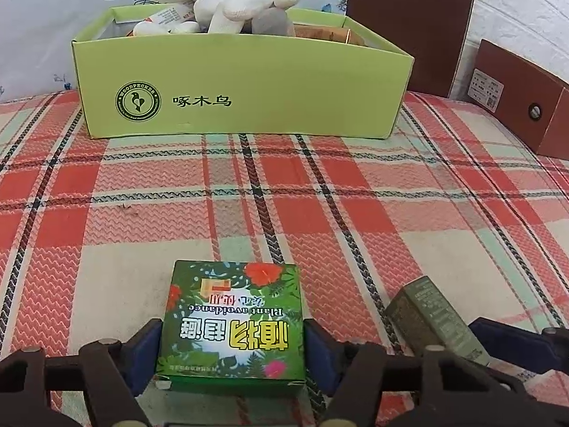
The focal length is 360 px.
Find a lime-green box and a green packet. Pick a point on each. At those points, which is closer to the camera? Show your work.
Lime-green box: at (185, 82), depth ≈ 25.2 cm
Green packet: at (233, 322), depth ≈ 14.1 cm
Comparison: 14.1 < 25.2
Answer: green packet
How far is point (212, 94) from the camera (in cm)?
26.3
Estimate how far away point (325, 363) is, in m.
0.11
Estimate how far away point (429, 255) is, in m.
0.21
